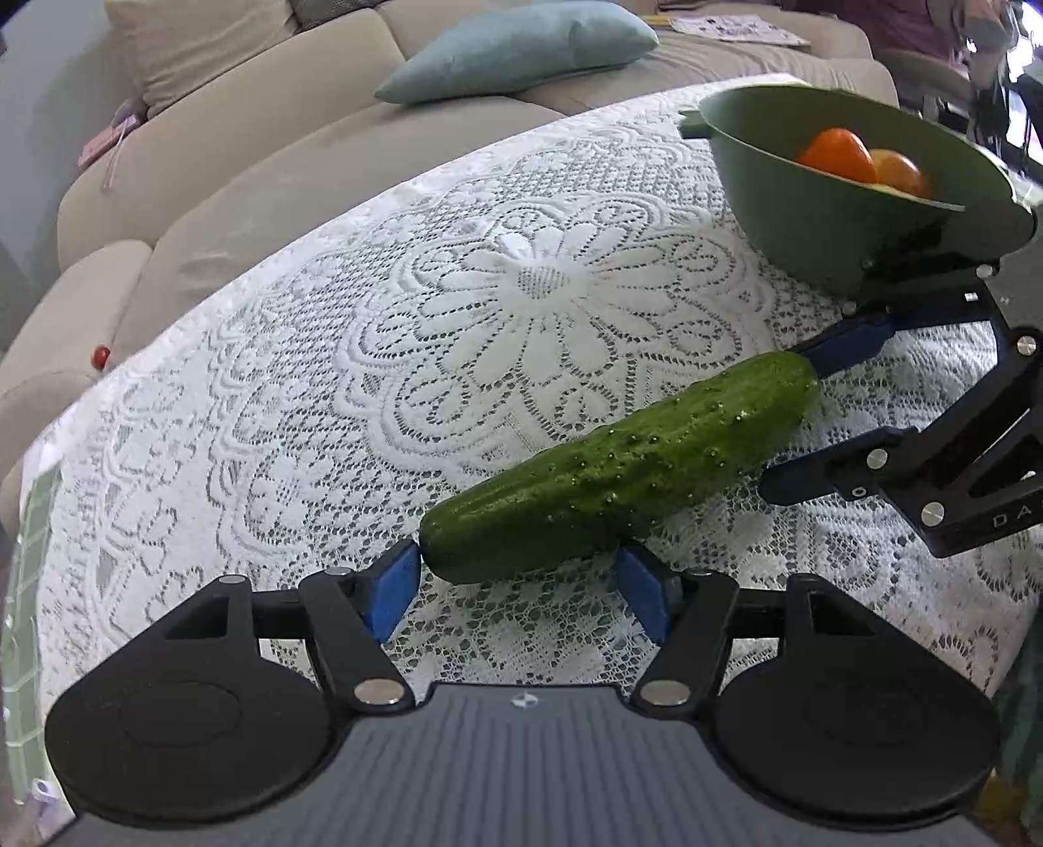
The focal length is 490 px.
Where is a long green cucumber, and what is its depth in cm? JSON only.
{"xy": [625, 466], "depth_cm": 14.2}
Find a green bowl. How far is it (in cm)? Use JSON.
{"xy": [802, 215], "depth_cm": 17.7}
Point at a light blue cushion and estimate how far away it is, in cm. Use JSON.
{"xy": [521, 46], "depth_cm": 56.4}
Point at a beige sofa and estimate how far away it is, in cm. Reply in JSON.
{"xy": [274, 143], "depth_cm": 85.5}
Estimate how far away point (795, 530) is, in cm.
15.4
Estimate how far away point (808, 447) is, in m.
0.173
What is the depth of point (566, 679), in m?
0.144
